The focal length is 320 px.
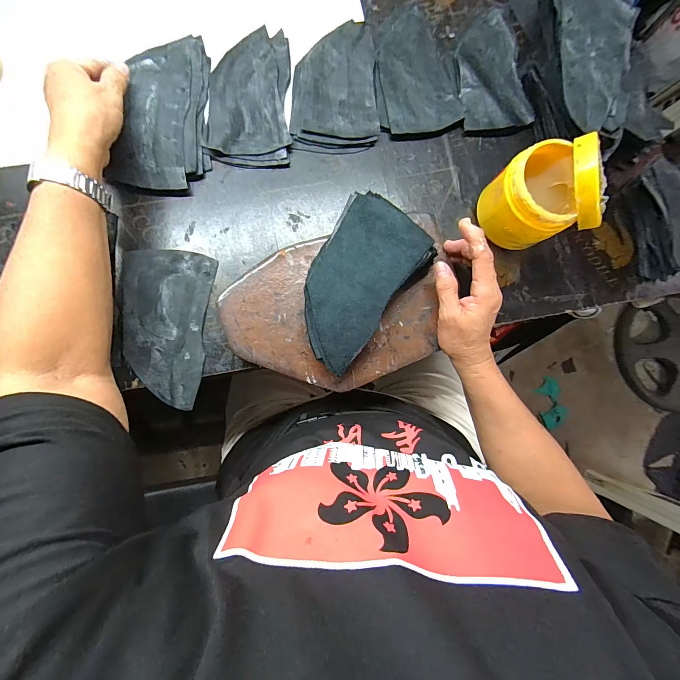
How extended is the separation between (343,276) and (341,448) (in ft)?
0.56

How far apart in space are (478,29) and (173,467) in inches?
49.14

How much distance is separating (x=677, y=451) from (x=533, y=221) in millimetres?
1405

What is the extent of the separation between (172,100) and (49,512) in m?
0.41

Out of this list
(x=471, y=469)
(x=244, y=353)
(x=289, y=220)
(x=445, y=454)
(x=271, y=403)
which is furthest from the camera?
(x=271, y=403)

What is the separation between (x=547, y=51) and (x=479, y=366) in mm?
398

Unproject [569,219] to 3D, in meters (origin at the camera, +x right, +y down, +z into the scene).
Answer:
(0.235, -0.124, 0.328)

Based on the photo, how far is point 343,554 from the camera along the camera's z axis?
196mm

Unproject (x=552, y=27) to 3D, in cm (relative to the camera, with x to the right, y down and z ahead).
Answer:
(25.4, -37.3, 38.2)

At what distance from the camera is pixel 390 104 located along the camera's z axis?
405mm

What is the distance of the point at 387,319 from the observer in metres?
0.37

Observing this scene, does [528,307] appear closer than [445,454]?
No

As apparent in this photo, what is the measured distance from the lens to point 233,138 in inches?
14.86

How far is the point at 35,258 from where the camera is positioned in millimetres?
251

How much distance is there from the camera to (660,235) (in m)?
0.40

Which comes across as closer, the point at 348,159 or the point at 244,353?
the point at 244,353

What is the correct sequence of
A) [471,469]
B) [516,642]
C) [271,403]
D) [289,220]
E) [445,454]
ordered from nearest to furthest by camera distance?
[516,642] → [471,469] → [445,454] → [289,220] → [271,403]

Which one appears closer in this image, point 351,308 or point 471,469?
point 471,469

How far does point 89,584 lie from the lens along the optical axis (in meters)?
0.15

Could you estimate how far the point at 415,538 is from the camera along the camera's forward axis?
0.21 m

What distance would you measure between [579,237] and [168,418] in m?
1.13

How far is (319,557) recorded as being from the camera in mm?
194

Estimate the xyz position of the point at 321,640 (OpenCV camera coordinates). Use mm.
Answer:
(-9, 144, 154)
